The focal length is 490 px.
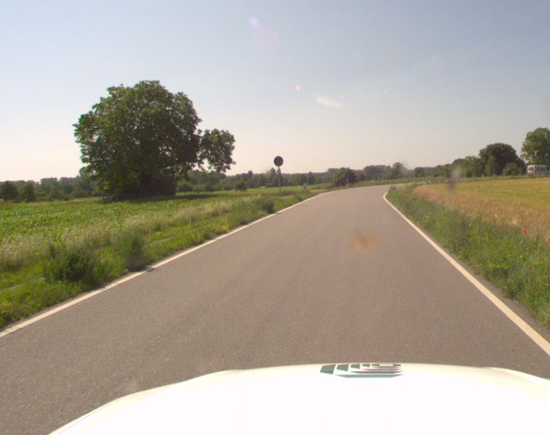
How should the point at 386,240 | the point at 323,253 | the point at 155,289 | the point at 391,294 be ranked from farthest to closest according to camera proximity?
1. the point at 386,240
2. the point at 323,253
3. the point at 155,289
4. the point at 391,294

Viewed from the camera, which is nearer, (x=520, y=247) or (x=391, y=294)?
(x=391, y=294)

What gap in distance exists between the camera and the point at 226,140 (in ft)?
217

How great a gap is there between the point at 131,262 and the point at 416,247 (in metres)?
5.75

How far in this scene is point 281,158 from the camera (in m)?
29.1

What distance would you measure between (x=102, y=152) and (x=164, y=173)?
25.4 ft

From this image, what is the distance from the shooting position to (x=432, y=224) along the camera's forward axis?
1372 cm

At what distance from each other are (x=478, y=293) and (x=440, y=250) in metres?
3.85

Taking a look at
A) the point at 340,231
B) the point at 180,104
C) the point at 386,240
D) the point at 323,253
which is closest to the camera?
the point at 323,253

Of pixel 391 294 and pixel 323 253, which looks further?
pixel 323 253

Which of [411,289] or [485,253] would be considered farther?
[485,253]

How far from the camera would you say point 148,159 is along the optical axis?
59.5 meters

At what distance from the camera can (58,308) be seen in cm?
671

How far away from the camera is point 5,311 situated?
622 cm

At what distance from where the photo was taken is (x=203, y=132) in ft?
222

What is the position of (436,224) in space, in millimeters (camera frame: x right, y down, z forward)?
(4597, 221, 13511)

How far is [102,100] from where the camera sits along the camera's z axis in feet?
220

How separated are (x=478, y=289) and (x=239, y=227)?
10479mm

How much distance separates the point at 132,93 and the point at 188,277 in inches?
2265

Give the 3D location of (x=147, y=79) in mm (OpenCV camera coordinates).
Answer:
(-15135, -16706, 62656)

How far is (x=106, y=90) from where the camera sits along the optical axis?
2583 inches

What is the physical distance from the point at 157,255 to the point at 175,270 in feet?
4.22

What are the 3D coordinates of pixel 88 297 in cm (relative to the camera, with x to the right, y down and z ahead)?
(-245, 103, 732)
